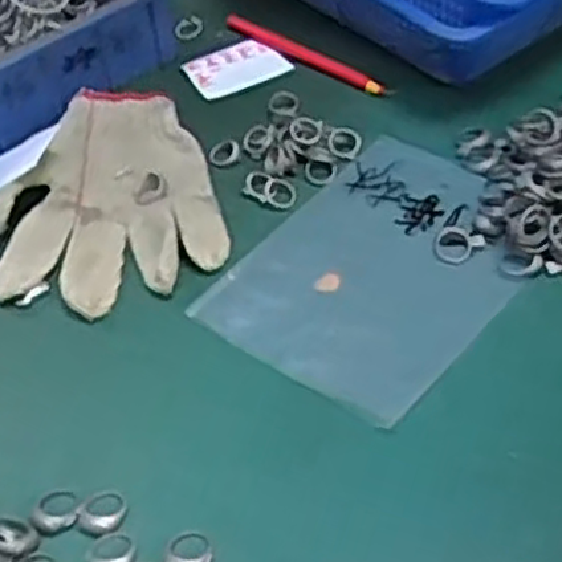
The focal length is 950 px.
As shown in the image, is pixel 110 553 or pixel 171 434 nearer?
pixel 110 553

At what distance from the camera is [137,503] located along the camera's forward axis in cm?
47.7

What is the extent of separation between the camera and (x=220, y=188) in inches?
25.00

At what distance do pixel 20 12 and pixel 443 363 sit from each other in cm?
47.3

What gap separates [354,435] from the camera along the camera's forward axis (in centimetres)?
49.3

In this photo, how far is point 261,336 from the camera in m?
0.55

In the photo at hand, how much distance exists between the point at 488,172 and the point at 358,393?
19.4cm

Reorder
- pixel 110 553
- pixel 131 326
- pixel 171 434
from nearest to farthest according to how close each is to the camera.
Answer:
1. pixel 110 553
2. pixel 171 434
3. pixel 131 326

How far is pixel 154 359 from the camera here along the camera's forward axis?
54.2 cm

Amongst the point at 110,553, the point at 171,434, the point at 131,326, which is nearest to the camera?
the point at 110,553

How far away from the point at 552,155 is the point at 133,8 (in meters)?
0.33

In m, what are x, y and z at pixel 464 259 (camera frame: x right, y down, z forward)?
(0.111, -0.013, 0.572)

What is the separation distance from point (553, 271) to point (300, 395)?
6.62 inches

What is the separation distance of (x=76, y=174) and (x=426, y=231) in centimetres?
23.9

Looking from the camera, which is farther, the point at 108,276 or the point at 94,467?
the point at 108,276

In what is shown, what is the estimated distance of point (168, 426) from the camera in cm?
50.9

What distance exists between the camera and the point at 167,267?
57.0 cm

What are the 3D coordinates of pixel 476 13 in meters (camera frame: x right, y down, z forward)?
(0.129, -0.176, 0.616)

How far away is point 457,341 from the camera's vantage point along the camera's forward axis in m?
0.52

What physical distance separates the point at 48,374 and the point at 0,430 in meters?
0.04

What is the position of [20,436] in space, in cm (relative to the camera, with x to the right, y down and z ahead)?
(-13.8, 8.2, 51.8)

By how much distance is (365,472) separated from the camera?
488mm

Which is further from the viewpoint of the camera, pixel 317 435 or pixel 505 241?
pixel 505 241
